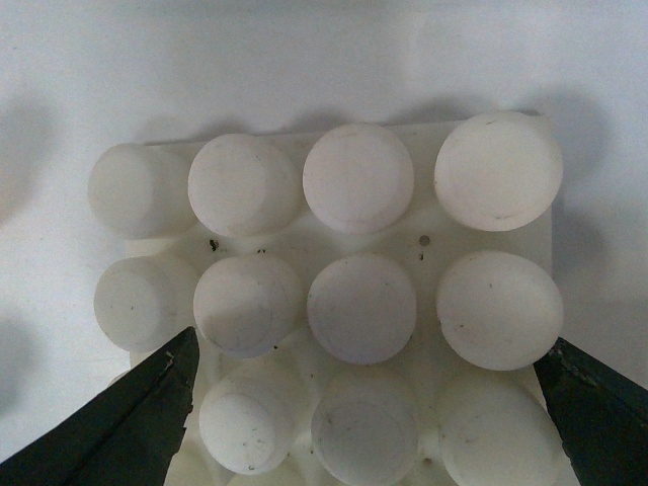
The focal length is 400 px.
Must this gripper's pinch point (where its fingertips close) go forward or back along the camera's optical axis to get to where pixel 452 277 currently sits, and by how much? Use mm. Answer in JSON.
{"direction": "back", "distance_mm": 17}

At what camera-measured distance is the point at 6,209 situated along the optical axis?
0.138 m

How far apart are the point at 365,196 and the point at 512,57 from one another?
0.173ft

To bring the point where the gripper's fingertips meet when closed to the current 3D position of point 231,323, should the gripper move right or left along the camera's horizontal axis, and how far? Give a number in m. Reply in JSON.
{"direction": "left", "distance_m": 0.029}

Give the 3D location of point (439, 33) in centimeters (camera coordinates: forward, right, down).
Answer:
(10.0, 2.9, -5.3)

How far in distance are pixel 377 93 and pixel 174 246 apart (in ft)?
0.225

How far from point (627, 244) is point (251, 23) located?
0.367 ft

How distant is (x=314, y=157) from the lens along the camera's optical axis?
0.086m

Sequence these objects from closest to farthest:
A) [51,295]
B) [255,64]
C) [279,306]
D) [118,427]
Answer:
[118,427]
[279,306]
[255,64]
[51,295]

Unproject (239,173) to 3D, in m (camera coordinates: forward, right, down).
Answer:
(0.094, -0.020, -0.017)

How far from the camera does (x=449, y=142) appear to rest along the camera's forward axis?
8.1 centimetres

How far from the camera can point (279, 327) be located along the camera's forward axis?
0.304ft

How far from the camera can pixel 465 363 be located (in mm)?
96

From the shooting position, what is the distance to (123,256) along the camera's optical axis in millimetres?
128

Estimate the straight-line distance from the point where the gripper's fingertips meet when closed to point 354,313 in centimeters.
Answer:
1.6

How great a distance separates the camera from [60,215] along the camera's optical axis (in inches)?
5.24

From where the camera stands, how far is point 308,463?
106mm

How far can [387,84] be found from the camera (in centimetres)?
10.4

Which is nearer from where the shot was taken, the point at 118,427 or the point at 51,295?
the point at 118,427

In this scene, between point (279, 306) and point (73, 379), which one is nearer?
point (279, 306)

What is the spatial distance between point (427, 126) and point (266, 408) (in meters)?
0.075

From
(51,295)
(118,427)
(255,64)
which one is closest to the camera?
(118,427)

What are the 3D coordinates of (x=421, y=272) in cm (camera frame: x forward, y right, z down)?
(9.7, 2.3, 0.6)

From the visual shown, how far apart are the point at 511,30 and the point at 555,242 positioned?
0.171ft

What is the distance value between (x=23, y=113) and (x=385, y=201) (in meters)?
0.128

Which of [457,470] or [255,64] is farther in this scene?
[255,64]

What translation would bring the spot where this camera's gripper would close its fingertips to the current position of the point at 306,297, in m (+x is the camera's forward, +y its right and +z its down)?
(0.002, -0.012, -0.010)
